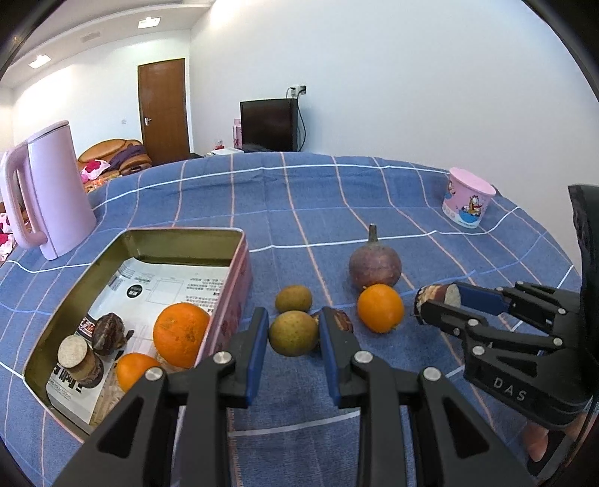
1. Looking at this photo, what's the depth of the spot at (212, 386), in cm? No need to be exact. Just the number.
6
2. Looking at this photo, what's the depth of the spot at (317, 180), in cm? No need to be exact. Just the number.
36
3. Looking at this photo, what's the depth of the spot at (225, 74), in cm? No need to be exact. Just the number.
199
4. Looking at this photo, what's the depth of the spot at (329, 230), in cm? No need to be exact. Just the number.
29
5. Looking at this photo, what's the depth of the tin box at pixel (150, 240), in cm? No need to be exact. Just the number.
21
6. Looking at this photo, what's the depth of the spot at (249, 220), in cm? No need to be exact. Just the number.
30
